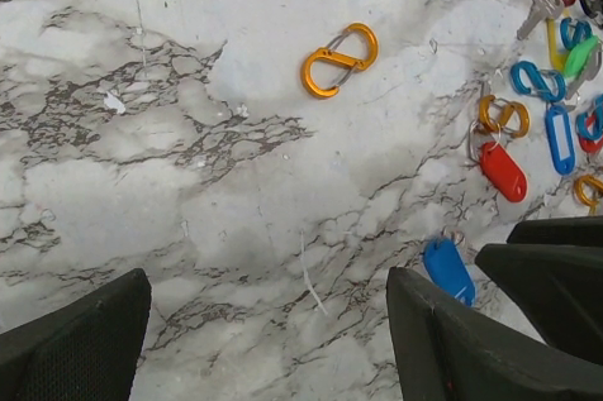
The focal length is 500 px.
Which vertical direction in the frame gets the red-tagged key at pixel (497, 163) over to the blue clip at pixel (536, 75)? up
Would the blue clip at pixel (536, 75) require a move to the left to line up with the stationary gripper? Yep.
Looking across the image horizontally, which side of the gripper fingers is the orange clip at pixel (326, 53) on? right
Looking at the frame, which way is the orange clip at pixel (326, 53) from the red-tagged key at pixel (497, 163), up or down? up
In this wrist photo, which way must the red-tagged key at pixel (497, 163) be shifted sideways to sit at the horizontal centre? left
